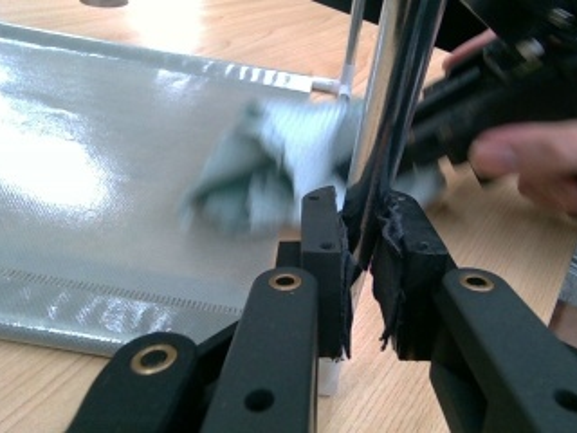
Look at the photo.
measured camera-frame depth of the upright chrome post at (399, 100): 7.7 cm
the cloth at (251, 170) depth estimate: 19.1 cm
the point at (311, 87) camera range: 34.3 cm
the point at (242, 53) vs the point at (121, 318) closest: the point at (121, 318)
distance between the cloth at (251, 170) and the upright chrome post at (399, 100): 12.1 cm
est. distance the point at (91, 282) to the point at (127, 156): 9.6 cm
